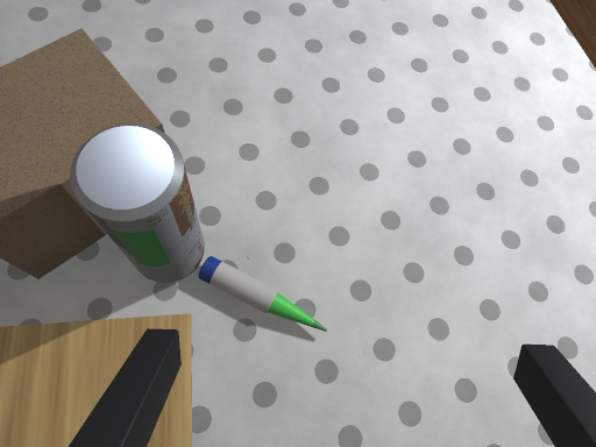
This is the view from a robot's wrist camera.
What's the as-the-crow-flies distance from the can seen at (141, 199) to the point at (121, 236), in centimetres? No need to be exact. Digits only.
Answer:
3
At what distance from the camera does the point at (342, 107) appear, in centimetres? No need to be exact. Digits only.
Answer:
40
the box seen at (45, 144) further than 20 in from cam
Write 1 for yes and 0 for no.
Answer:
0
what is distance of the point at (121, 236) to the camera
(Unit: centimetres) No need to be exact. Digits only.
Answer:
23
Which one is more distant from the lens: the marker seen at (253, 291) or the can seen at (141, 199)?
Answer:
marker
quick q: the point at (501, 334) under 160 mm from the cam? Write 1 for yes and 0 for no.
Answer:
0
